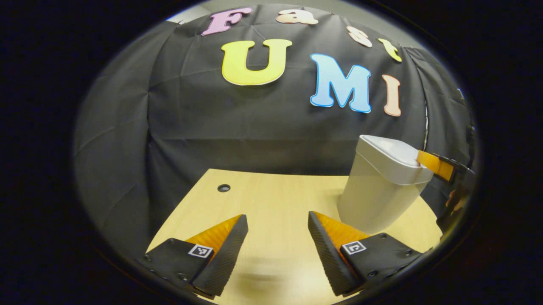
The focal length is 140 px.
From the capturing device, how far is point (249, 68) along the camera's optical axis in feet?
1.763

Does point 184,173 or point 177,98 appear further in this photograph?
point 184,173

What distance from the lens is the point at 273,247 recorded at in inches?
11.87

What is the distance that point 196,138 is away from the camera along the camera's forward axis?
70.1 cm

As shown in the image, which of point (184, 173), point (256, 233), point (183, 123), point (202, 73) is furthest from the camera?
point (184, 173)

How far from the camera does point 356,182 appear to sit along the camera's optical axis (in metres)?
0.346

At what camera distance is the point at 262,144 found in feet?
2.254

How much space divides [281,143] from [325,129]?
24.1 centimetres

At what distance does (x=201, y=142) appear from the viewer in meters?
0.708

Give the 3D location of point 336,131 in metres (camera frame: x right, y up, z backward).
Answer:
(0.326, 0.145, -0.630)

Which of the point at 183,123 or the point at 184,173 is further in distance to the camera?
the point at 184,173

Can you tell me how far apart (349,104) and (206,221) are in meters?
0.852

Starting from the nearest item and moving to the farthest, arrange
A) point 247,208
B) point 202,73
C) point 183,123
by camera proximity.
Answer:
point 247,208
point 202,73
point 183,123

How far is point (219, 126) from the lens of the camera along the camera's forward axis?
0.664m

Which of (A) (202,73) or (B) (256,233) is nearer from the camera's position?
(B) (256,233)

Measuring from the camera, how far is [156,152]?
2.436ft

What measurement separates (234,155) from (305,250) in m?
0.612

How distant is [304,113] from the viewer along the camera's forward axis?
611 millimetres

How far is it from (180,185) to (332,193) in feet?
3.374

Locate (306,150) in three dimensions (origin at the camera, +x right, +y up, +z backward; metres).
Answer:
(0.171, 0.032, -0.681)

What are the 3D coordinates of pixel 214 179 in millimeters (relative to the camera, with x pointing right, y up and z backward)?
(-290, -131, -619)

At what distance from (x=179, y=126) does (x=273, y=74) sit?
641mm

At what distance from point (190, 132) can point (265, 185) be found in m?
0.554
